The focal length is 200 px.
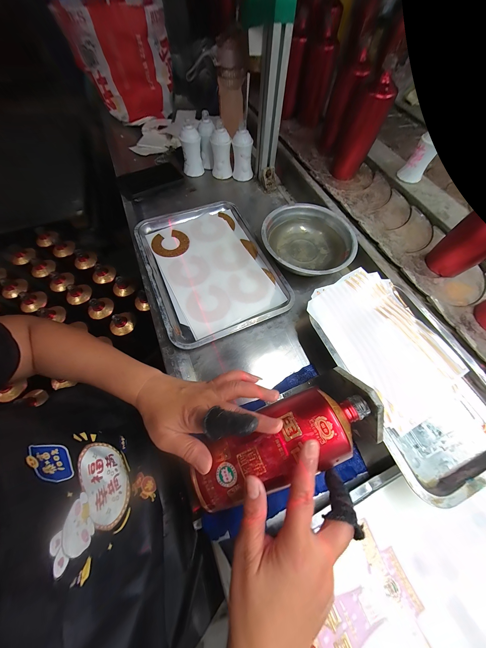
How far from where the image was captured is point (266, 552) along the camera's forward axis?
17.3 cm

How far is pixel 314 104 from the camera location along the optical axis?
0.661 meters

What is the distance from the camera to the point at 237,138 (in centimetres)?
53.5

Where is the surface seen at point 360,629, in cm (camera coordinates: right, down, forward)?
(13.5, 35.3, 23.6)

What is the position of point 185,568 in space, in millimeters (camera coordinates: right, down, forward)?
(-78, 333, 279)

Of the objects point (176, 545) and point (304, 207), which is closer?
point (176, 545)

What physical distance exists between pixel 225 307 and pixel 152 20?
955 mm

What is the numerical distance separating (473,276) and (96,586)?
29.19 inches

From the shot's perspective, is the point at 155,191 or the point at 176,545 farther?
the point at 155,191

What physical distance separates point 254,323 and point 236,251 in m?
0.193

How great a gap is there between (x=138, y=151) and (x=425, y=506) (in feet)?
3.636

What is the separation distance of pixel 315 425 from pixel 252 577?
0.417 feet

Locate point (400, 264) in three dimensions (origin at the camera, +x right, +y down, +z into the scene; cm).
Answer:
(34.4, -13.1, 44.7)

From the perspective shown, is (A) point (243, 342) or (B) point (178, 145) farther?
(B) point (178, 145)

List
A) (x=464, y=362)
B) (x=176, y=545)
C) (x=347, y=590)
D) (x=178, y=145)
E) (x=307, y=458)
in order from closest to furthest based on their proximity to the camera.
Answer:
(x=307, y=458) < (x=347, y=590) < (x=176, y=545) < (x=464, y=362) < (x=178, y=145)

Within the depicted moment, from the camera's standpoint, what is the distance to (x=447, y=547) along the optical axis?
0.272 meters

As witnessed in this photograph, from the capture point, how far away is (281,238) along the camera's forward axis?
0.487m

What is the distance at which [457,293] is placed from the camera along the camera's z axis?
16.75 inches

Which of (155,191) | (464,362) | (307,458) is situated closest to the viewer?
(307,458)

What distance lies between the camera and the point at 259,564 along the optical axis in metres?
0.166

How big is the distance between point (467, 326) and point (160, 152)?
92.1cm

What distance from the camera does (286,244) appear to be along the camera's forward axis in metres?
0.486

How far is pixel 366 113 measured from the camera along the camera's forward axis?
1.535 feet
